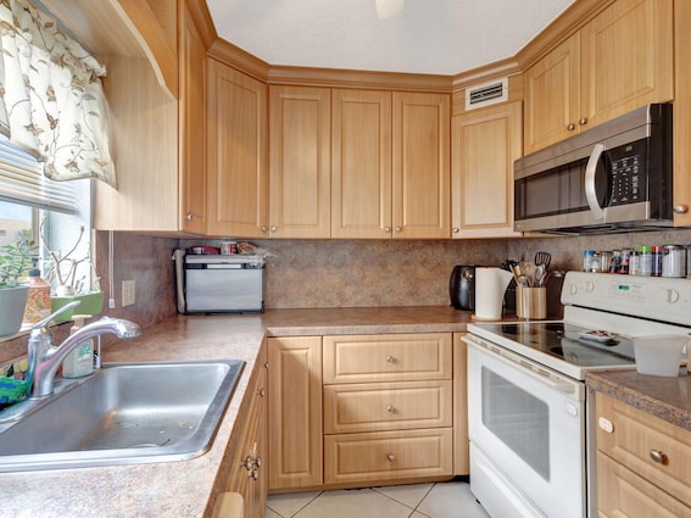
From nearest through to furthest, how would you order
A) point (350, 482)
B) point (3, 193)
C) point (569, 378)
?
point (3, 193) → point (569, 378) → point (350, 482)

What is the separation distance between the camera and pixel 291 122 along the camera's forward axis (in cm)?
205

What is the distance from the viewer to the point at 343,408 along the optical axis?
1.85 m

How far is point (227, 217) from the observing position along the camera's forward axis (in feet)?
5.99

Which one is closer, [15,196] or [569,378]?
[15,196]

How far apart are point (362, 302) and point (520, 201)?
1105mm

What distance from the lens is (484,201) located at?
2.11 metres

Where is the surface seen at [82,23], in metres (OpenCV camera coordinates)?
(-0.80, -0.71, 1.11)

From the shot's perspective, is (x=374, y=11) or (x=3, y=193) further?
(x=374, y=11)

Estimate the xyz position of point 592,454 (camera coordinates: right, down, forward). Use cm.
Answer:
(76, 60, 118)

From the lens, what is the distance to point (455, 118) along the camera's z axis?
2.18 metres

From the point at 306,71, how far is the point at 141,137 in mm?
1013

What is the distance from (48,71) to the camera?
42.2 inches

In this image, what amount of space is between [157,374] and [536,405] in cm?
132

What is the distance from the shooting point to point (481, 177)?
2119mm

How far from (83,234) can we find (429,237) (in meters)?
1.66

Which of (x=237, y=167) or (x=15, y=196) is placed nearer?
(x=15, y=196)

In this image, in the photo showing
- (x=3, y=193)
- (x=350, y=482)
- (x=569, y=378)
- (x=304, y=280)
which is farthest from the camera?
(x=304, y=280)

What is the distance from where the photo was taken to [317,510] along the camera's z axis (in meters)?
1.77

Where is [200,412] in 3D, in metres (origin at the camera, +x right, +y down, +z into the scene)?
(-0.42, 0.45, 1.08)

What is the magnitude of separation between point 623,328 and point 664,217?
0.54 m

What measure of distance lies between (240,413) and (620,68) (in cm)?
176

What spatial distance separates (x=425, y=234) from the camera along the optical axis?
2176 mm
